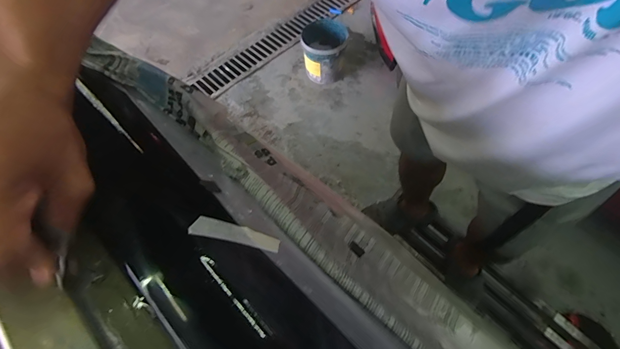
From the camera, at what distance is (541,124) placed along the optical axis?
0.908 ft

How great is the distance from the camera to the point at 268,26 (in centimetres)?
261.8

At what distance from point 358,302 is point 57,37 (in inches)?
11.31

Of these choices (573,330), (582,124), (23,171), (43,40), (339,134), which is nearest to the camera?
(23,171)

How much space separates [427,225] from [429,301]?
2.628ft

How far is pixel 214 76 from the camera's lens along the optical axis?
7.957ft

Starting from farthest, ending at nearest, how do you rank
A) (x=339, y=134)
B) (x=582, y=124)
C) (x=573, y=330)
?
(x=339, y=134), (x=573, y=330), (x=582, y=124)

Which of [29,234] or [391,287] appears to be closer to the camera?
[29,234]

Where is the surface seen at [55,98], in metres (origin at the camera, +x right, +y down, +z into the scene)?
(-0.170, -0.051, 0.225)

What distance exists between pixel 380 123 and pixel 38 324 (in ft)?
6.554

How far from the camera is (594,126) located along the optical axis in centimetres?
24.1

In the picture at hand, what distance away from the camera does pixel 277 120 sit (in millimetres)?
2196

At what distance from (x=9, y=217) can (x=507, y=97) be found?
0.366m

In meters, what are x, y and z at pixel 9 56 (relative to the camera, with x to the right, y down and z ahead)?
(-0.191, -0.075, 0.214)

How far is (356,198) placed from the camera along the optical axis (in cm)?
192.0

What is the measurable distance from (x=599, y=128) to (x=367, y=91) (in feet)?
6.599

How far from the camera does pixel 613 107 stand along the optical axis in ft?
0.721

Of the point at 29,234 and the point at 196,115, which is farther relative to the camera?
the point at 196,115

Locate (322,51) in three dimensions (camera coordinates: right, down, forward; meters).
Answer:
(0.078, -0.775, 2.127)

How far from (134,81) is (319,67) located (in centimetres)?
195.6

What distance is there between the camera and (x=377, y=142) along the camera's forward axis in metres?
2.033

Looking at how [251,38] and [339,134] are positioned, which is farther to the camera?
[251,38]

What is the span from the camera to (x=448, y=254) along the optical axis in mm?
1041
